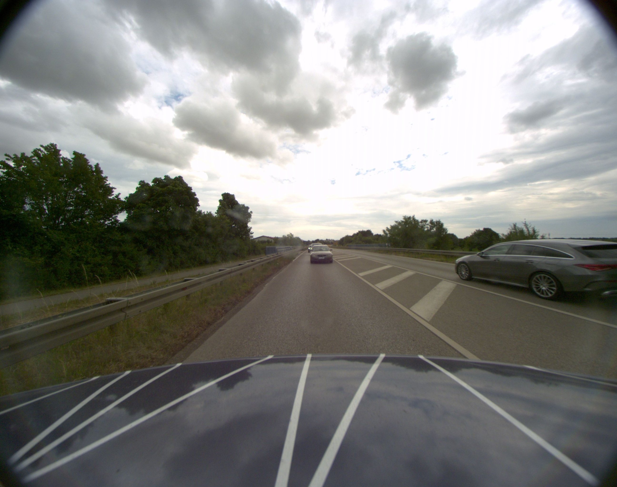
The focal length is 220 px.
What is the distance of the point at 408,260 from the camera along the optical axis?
17237 millimetres

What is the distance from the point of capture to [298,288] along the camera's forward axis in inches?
316

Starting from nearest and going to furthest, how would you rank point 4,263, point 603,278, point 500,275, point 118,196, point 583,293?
point 603,278 → point 583,293 → point 500,275 → point 4,263 → point 118,196

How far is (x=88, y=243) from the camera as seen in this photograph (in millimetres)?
12233

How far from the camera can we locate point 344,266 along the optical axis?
50.0 ft

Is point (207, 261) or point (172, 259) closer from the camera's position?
point (172, 259)

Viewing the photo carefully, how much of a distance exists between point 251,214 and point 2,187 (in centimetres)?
1656

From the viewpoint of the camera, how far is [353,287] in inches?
313

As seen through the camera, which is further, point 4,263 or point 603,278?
point 4,263

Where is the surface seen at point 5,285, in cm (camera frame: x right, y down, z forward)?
(-1313, 172, 935)

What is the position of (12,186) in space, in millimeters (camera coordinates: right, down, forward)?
(-14373, -2859, 10486)

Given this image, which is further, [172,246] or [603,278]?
[172,246]

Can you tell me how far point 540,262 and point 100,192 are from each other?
71.6 ft

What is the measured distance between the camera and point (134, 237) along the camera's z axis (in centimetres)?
1444

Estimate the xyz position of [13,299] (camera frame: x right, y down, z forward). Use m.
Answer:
(-12.75, 2.31, 9.32)

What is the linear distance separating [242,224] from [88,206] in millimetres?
12380

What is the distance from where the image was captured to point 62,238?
37.8 ft

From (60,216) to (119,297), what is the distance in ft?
25.9

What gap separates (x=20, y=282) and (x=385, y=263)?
1968 cm

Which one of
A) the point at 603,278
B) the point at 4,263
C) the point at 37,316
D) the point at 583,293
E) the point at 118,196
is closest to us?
the point at 603,278

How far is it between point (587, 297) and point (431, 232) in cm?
2855

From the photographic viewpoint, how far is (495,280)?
650 cm

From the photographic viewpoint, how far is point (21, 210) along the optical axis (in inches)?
419
